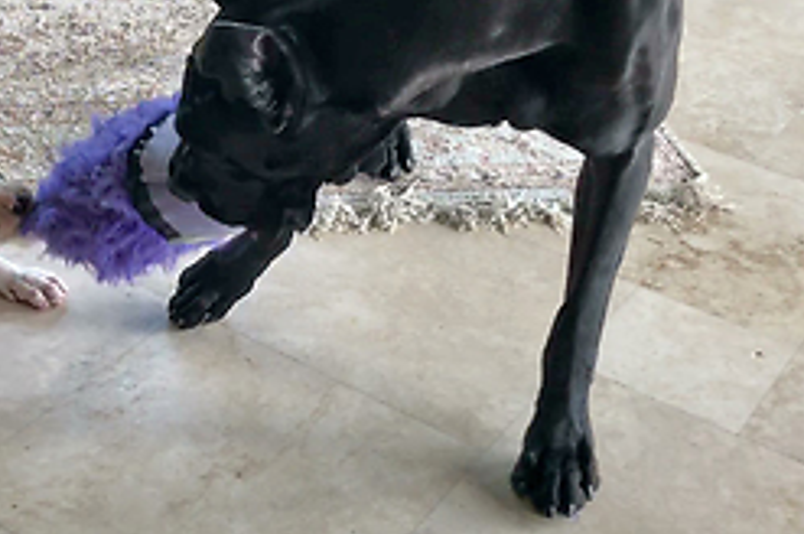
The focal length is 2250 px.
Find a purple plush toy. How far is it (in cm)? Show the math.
Pixel: (122, 200)
Endpoints: (86, 265), (174, 96)
Size in the image = sqrt((174 - 86)**2 + (265 - 96)**2) = 191 px
Real size ~ 21.8 cm
Depth = focal length * real size / size in the image = 2250 * 21.8 / 191 = 256.8 cm
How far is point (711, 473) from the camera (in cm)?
249.3
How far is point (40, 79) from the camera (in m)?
3.181
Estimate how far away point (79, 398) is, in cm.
256.5
